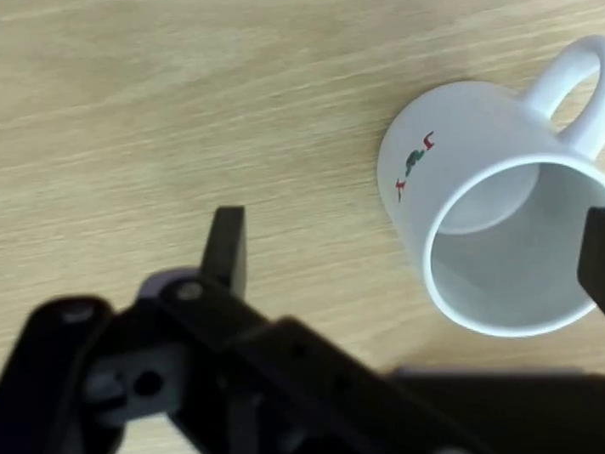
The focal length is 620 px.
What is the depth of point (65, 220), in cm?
37.0
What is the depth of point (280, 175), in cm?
36.4
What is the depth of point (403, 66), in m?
0.34
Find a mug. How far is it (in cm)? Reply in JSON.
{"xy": [472, 236], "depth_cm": 37.5}
